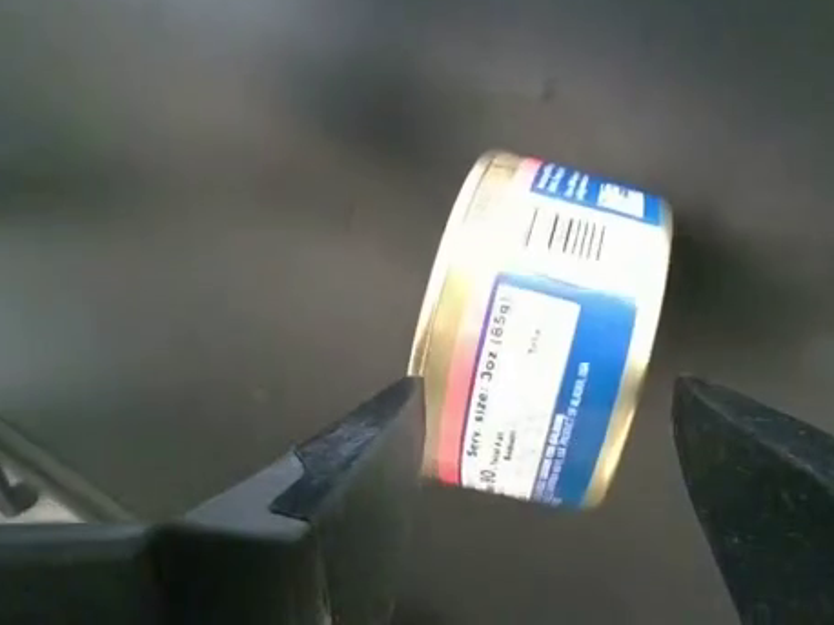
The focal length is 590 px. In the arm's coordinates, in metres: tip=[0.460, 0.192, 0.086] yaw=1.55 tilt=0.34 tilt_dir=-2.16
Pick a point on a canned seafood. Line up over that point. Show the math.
Canned seafood: at (541, 334)
Spot straight below the gripper: (561, 389)
Error right in the picture: about -0.004 m
Error up in the picture: about 0.011 m
Picture right, in the arm's axes = (cos(yaw), sin(yaw)) = (cos(1.55), sin(1.55)) = (0.021, 1.000)
Picture up, in the arm's axes = (-sin(yaw), cos(yaw)) = (-1.000, 0.021)
Move = error right * picture right + error up * picture up = -0.004 * (0.021, 1.000) + 0.011 * (-1.000, 0.021) = (-0.011, -0.004) m
Goal = tip + move = (0.460, 0.192) + (-0.011, -0.004) = (0.449, 0.188) m
Length of the move = sqrt((-0.011)^2 + (-0.004)^2) = 0.012 m
Lined up to begin with (within 0.02 m)? 0.012 < 0.02, so yes
